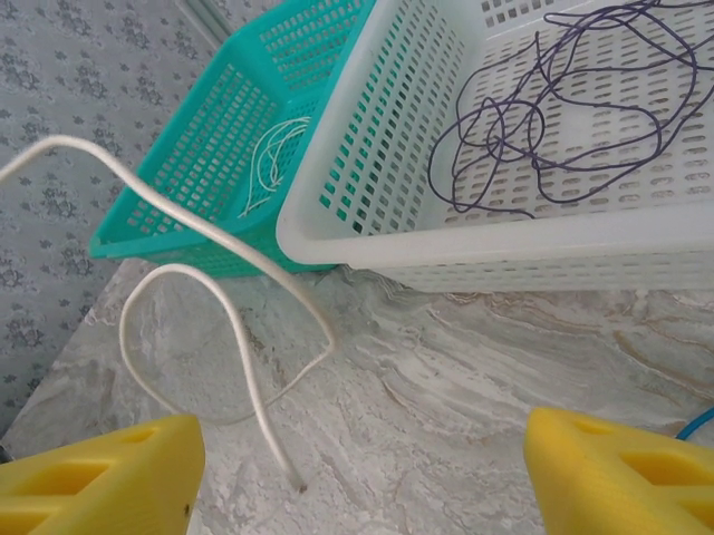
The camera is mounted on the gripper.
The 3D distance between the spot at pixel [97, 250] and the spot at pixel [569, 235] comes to 38.4 cm.
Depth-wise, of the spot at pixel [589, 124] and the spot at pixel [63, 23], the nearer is the spot at pixel [589, 124].
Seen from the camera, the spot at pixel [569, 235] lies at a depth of 14.4 cm.
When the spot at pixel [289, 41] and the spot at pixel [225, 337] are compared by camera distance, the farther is the spot at pixel [289, 41].
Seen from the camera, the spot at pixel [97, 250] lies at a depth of 38.2 cm.
